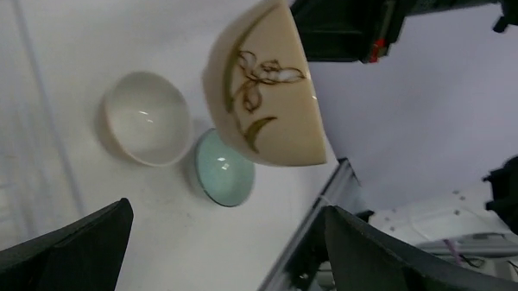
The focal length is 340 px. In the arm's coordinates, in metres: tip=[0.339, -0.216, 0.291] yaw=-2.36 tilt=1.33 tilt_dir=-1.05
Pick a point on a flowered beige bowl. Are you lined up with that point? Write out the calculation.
Flowered beige bowl: at (260, 91)
Spot straight below the gripper: (37, 250)
Offset right in the image ≈ 0.027 m
Offset up in the image ≈ 0.076 m
Image right, in the arm's axes = (cos(yaw), sin(yaw)) = (cos(-2.36), sin(-2.36)) = (-0.710, -0.704)
Image up, in the arm's axes = (-sin(yaw), cos(yaw)) = (0.704, -0.710)
Move = offset right · image right + offset up · image up = 0.027 · (-0.710, -0.704) + 0.076 · (0.704, -0.710) = (0.034, -0.073) m
Goal = tip + move = (0.339, -0.216) + (0.034, -0.073) = (0.373, -0.289) m
Distance to move = √(0.034² + (-0.073)²) = 0.081 m
Lined up (within 0.02 m)? 0.081 ≥ 0.02, so no
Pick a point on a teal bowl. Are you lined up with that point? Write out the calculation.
Teal bowl: at (223, 173)
Spot straight below the gripper: (37, 250)
Offset right in the image ≈ 0.222 m
Offset up in the image ≈ 0.132 m
Image right, in the arm's axes = (cos(yaw), sin(yaw)) = (cos(-2.36), sin(-2.36)) = (-0.710, -0.704)
Image up, in the arm's axes = (-sin(yaw), cos(yaw)) = (0.704, -0.710)
Move = offset right · image right + offset up · image up = 0.222 · (-0.710, -0.704) + 0.132 · (0.704, -0.710) = (-0.065, -0.250) m
Goal = tip + move = (0.339, -0.216) + (-0.065, -0.250) = (0.274, -0.466) m
Distance to move = √((-0.065)² + (-0.250)²) = 0.258 m
Lined up (within 0.02 m)? 0.258 ≥ 0.02, so no
